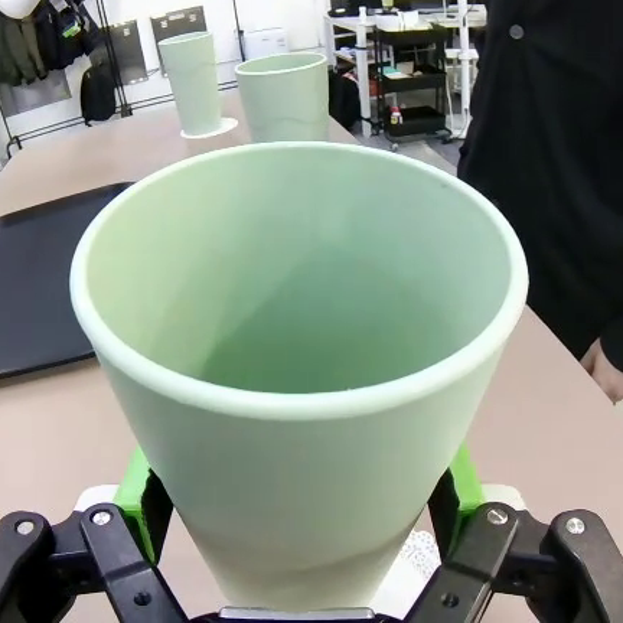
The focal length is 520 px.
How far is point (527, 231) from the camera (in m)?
0.55
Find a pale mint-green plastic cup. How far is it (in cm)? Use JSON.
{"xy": [283, 85], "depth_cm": 43.1}
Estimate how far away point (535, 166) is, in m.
0.51
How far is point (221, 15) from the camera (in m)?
3.76
